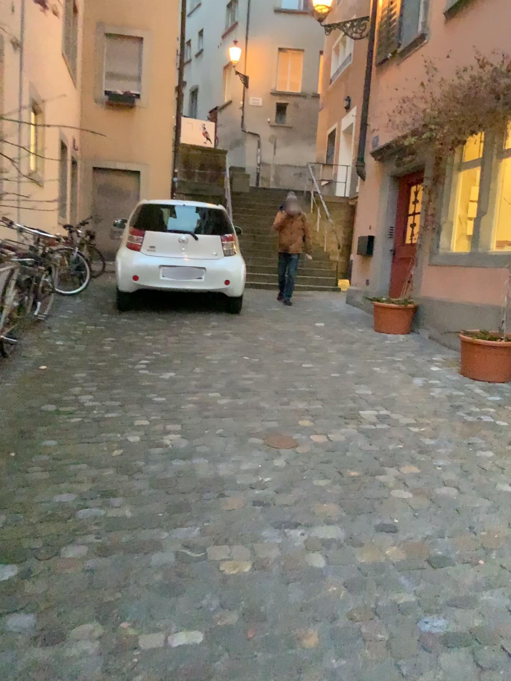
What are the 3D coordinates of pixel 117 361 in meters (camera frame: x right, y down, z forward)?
(-1.15, 0.24, 4.75)

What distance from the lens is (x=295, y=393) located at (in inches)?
164

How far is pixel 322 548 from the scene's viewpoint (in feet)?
7.25

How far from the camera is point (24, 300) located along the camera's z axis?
15.4 ft

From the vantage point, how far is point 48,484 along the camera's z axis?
2641 mm

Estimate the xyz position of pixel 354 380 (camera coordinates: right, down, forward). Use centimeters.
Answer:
(81, 38, 458)

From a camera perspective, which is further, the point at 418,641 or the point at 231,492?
the point at 231,492

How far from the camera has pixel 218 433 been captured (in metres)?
3.35

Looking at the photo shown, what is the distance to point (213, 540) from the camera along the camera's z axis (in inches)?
87.8

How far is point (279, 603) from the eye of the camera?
1.88 meters

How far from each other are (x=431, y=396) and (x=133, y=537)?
9.01 feet

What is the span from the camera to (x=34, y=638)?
1699 mm

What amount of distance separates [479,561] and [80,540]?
1544 millimetres

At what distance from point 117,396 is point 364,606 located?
2.46 m

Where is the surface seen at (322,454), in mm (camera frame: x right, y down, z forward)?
(371, 670, 3107)

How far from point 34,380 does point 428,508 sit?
2.90 meters

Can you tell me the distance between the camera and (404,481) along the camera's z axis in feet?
9.26

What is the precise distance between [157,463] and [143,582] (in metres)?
0.98

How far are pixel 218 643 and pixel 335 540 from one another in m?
0.73
